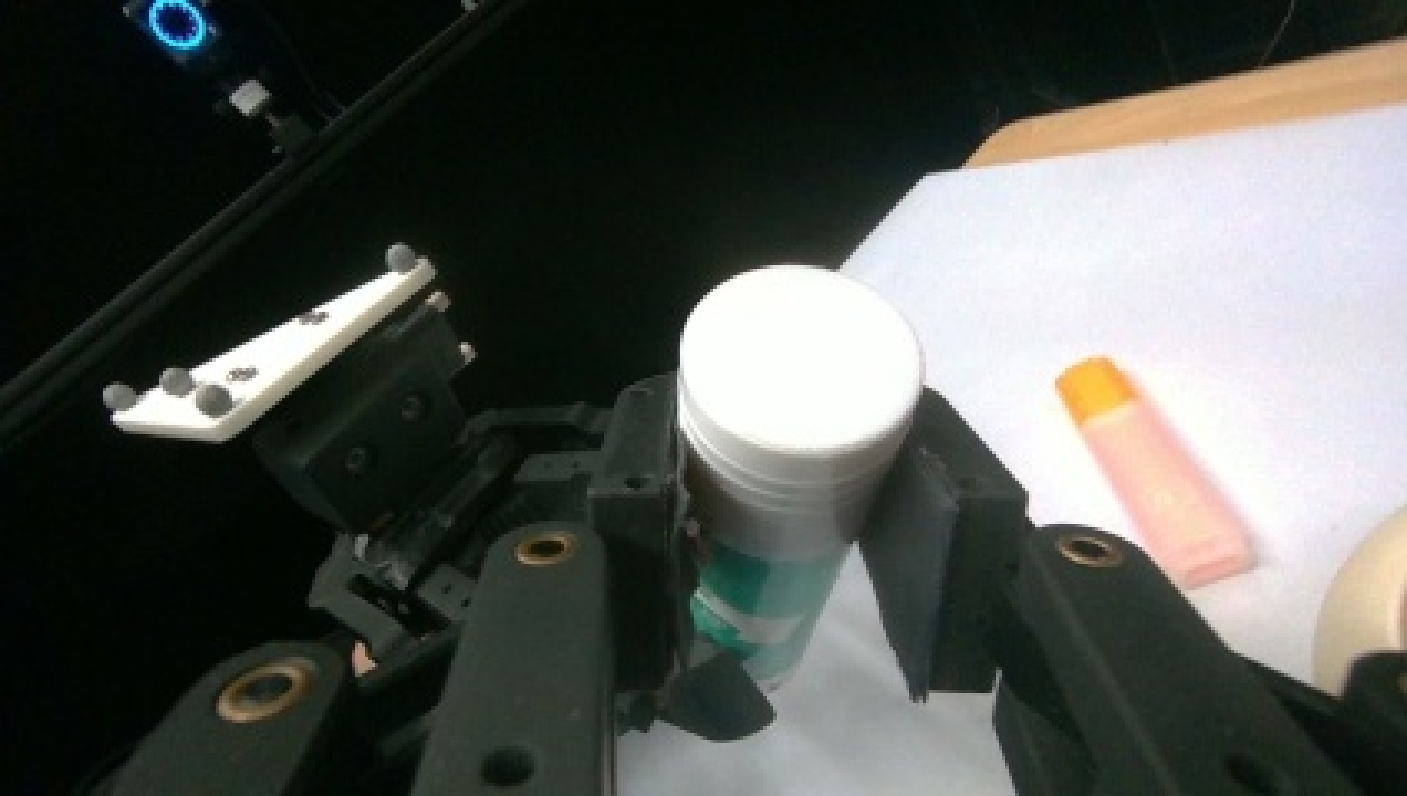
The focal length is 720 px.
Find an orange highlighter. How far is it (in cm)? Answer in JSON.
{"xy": [1189, 525], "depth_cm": 24.1}
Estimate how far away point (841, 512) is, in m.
0.086
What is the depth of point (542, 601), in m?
0.060
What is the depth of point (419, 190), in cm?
92.6
